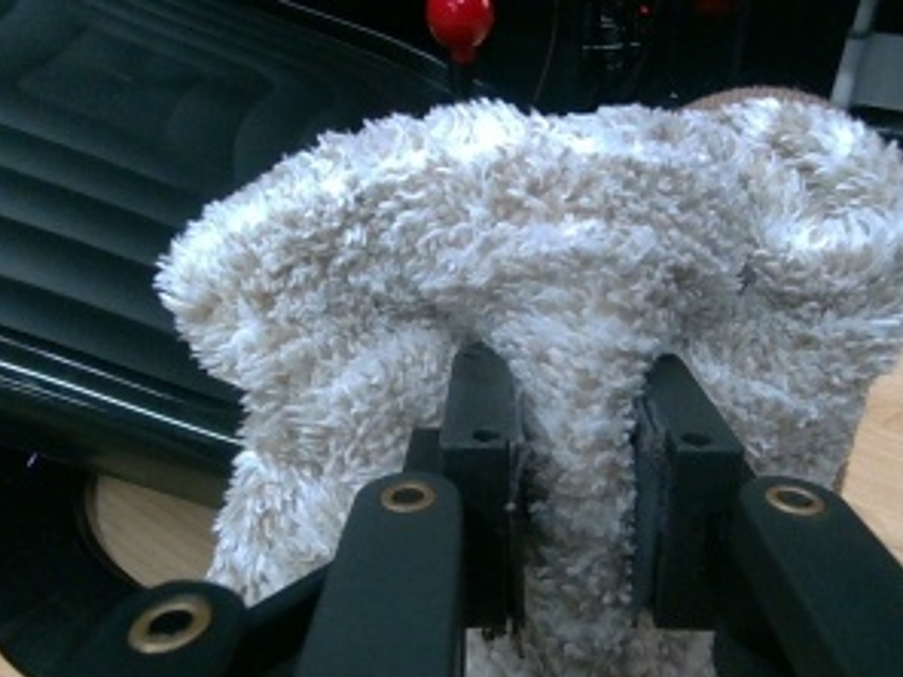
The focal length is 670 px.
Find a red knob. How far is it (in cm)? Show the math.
Pixel: (462, 35)
Endpoints: (431, 32), (486, 32)
Span in the image = 486 - 431 = 55 px
Actual span ≈ 3.1 cm
Distance = focal length * actual span / span in the image = 670 * 3.1 / 55 = 37.8 cm
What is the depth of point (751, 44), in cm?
150.8
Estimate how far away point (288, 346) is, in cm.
10.3
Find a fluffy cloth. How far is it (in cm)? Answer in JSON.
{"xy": [611, 236], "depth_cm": 9.5}
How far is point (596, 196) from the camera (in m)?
0.097
